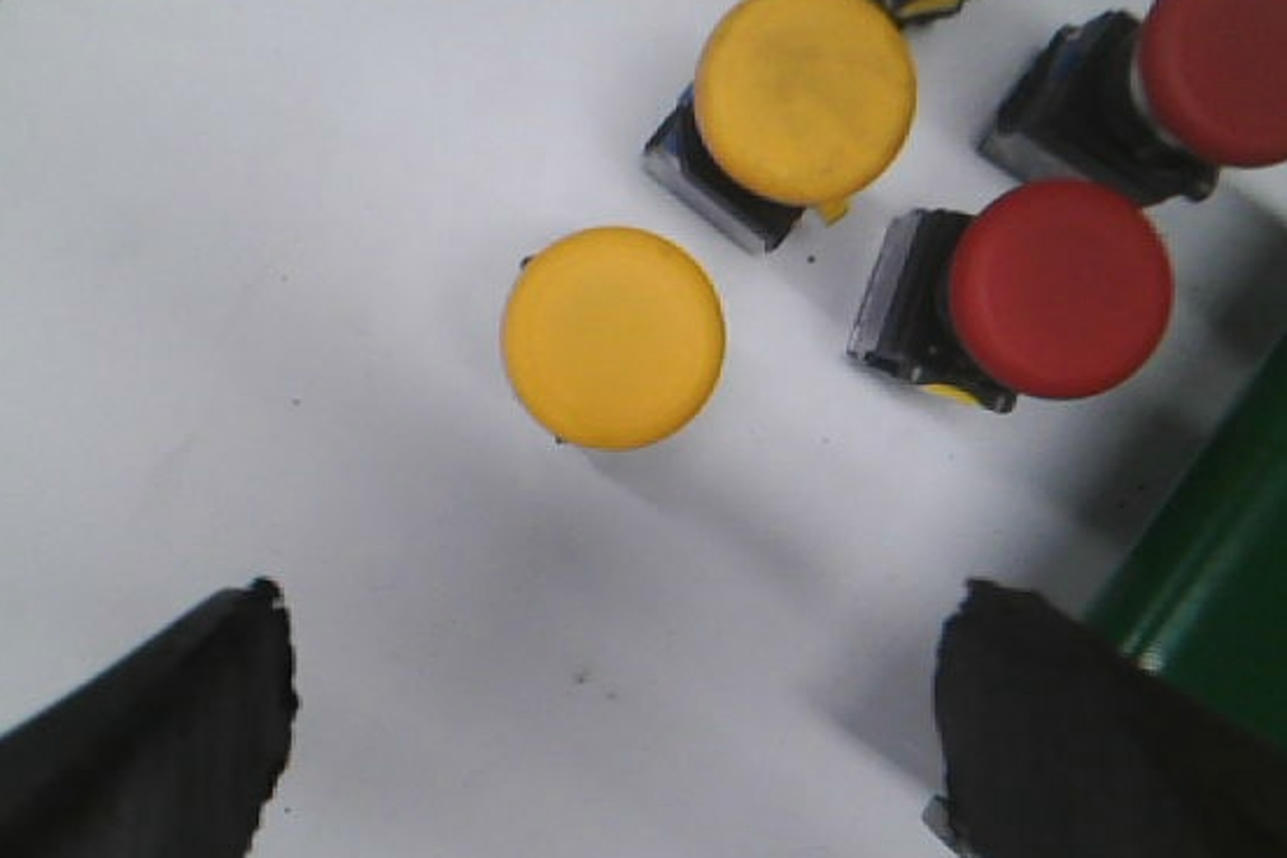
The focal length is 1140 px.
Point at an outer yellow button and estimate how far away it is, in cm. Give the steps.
Pixel: (612, 334)
Edge pixels: (504, 339), (723, 339)
Apparent span = 723 - 504 = 219 px
Real span: about 3.7 cm
Distance from the camera = focal length * real span / apparent span = 1140 * 3.7 / 219 = 19.3 cm
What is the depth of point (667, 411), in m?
0.192
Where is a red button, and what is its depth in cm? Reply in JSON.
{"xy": [1243, 43], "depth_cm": 19.8}
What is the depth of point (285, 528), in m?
0.262
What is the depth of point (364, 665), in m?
0.264
